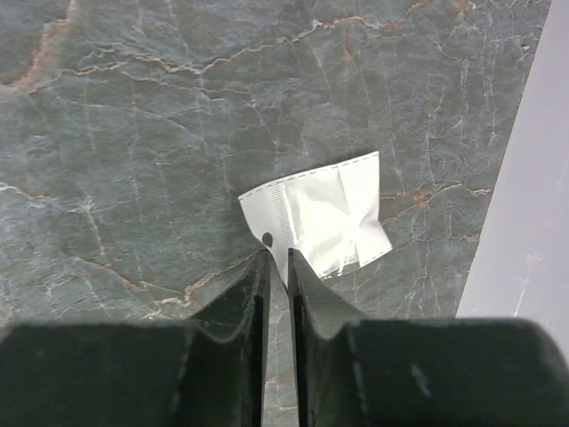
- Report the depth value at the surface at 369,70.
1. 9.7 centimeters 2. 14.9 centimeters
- 2
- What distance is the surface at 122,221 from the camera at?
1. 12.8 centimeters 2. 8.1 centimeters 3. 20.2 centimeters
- 1
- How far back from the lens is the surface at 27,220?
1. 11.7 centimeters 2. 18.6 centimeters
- 1
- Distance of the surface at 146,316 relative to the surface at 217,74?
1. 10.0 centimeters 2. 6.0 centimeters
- 1
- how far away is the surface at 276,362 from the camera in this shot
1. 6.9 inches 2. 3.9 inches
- 1
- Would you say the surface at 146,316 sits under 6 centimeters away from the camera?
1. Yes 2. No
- 2
